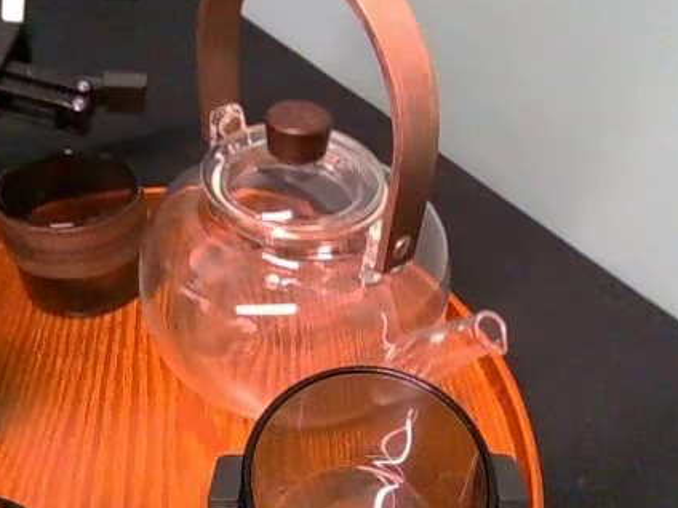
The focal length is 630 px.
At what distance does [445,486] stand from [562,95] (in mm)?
286

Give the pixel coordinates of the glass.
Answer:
(366,446)

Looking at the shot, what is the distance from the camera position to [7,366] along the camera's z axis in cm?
29.1

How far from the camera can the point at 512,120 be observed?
0.429 meters

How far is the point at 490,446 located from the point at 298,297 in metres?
0.112

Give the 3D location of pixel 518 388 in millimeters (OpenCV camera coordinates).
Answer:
(89, 67, 309)

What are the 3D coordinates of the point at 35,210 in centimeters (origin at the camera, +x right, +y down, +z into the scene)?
(-15.6, -2.3, 32.6)

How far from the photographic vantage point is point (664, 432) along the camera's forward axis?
29.4 centimetres

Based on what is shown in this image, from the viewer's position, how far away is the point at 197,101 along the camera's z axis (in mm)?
528

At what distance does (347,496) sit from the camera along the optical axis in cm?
19.9

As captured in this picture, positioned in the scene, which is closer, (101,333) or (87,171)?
(101,333)

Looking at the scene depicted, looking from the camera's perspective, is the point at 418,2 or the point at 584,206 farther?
the point at 418,2

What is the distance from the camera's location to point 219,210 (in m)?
0.249

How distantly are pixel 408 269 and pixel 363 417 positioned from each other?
0.073m

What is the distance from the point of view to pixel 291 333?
0.795ft

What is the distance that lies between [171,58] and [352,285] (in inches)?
16.94

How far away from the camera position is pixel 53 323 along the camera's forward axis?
0.314 meters

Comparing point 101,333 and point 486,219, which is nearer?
point 101,333
